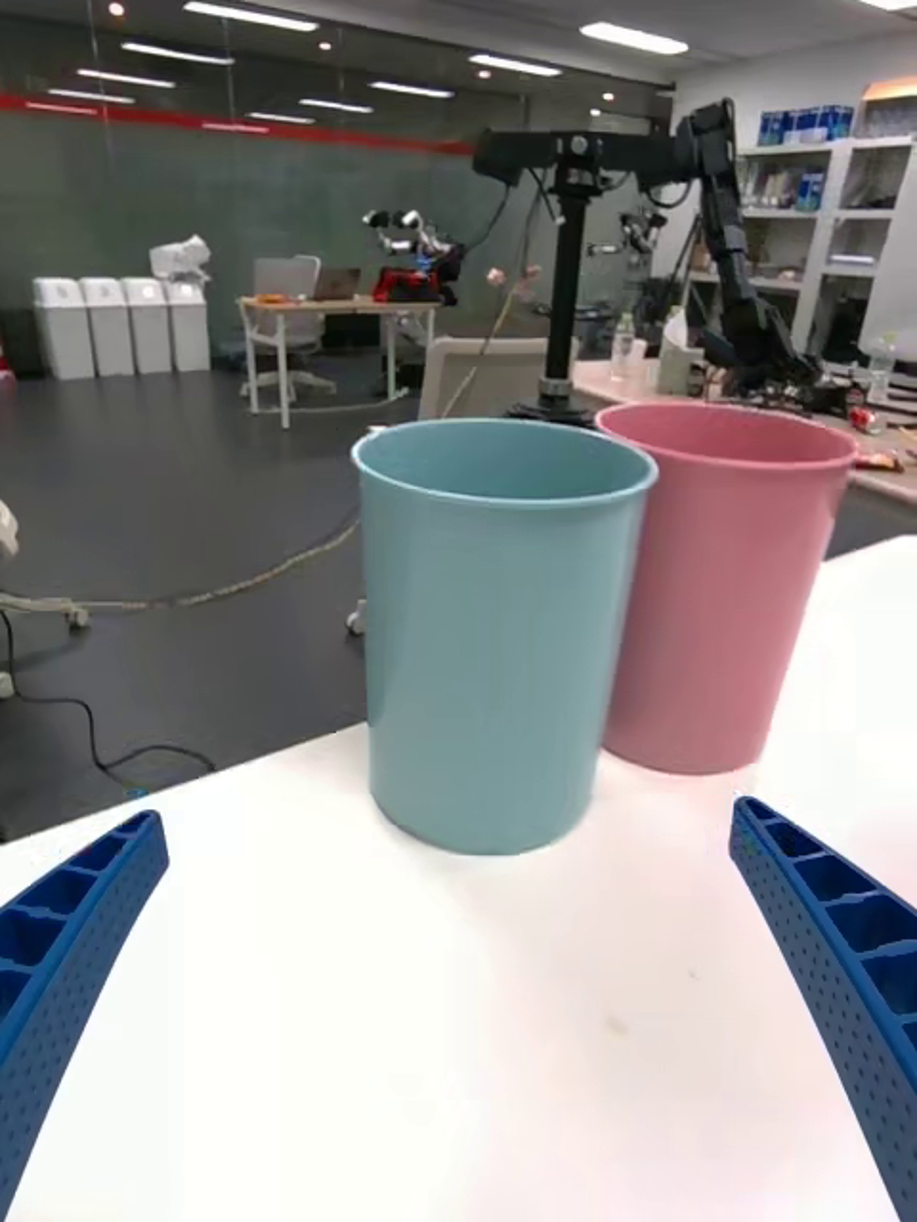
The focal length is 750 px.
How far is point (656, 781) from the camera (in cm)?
51.3
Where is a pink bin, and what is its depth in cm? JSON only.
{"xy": [728, 573], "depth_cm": 44.3}
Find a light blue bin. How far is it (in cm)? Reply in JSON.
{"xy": [497, 638], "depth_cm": 37.3}
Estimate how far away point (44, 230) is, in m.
5.611
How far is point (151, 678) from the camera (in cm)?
217.5
